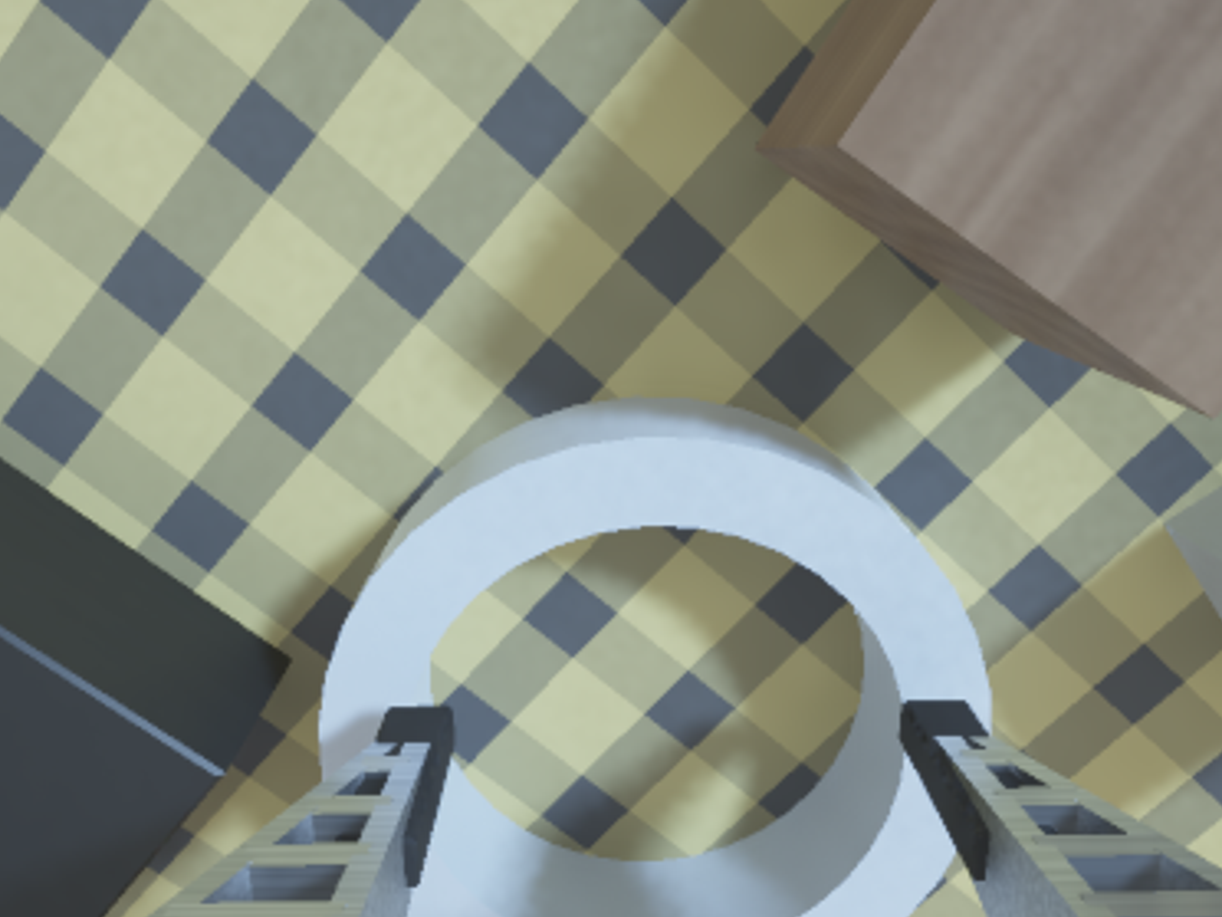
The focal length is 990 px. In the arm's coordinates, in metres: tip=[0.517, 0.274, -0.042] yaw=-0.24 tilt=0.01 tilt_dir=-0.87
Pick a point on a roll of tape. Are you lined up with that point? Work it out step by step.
Roll of tape: at (721, 898)
Going straight down, the gripper lands at: (662, 629)
Error right in the image ~ 0.010 m
Error up in the image ~ -0.045 m
Image right, in the arm's axes = (cos(yaw), sin(yaw)) = (cos(-0.24), sin(-0.24)) = (0.971, -0.238)
Image up, in the arm's axes = (-sin(yaw), cos(yaw)) = (0.238, 0.971)
Move = error right * image right + error up * image up = 0.010 * (0.971, -0.238) + (-0.045) * (0.238, 0.971) = (-0.001, -0.046) m
Target = tip + move = (0.517, 0.274) + (-0.001, -0.046) = (0.516, 0.228) m
Length of the move = sqrt((-0.001)**2 + (-0.046)**2) = 0.046 m
Lined up (within 0.02 m)? 0.046 >= 0.02, so no
